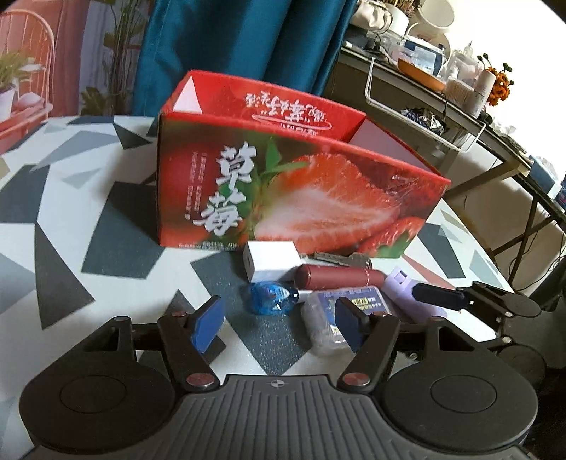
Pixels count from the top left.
### what is distance of point [456, 108] to the camera
1) 34.6 cm 2) 51.3 cm
2

### Hey, which is nearer the camera, the teal curtain near [248, 46] or the round table near [70, 219]?
1) the teal curtain 2) the round table
2

### How far is the red open-topped strawberry box near [283, 184] from the blue label near [326, 304]?
1) 10.4 cm 2) 5.5 cm
1

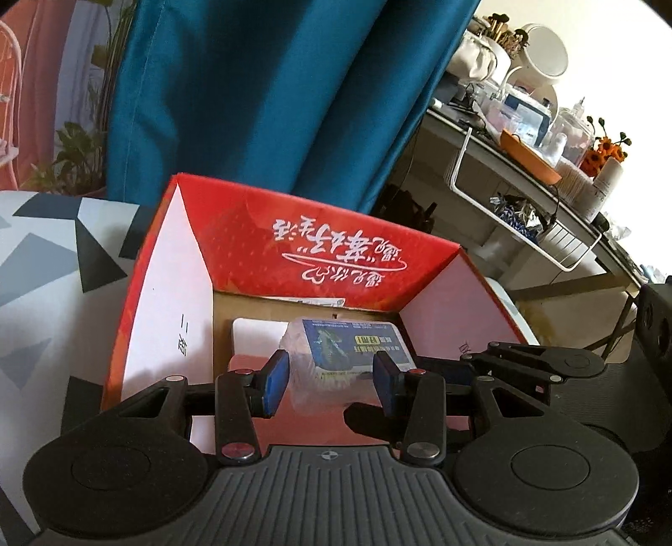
### what is distance of the cluttered desk near [524, 159] to the camera
1) 13.5 cm 2) 7.5 cm 3) 24.5 cm 4) 44.4 cm
4

### Hey, which is nearer the camera, the blue label near [353, 347] or the teal curtain near [260, 105]?
1) the teal curtain 2) the blue label
2

### How far is the blue label near [353, 347] from the cluttered desk near [524, 159]?
1) 50.1 cm 2) 28.3 cm
1

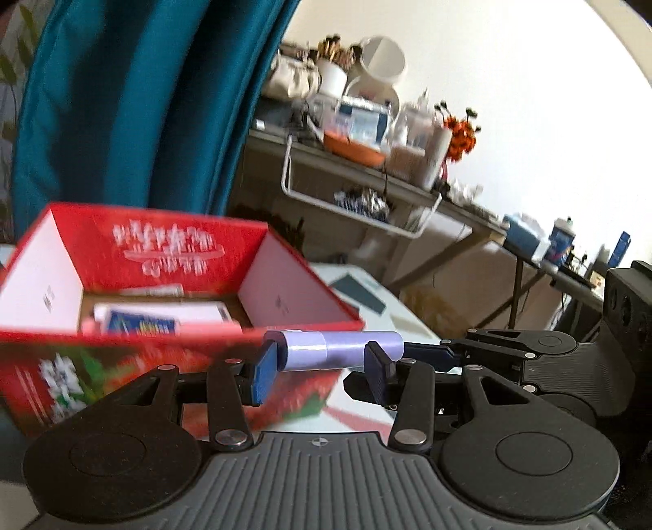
### what is distance of point [487, 104] to the camera
1) 95.8 cm 2) 44.7 cm
1

### Hey, which is nearer the camera, the open red box near [175, 245] or the small lavender tube near [338, 351]?
1) the open red box 2) the small lavender tube
2

### How far is point [102, 153] from point [487, 104]?
1) 68.8 cm 2) 452.2 cm 3) 128.8 cm 4) 241.4 cm
3

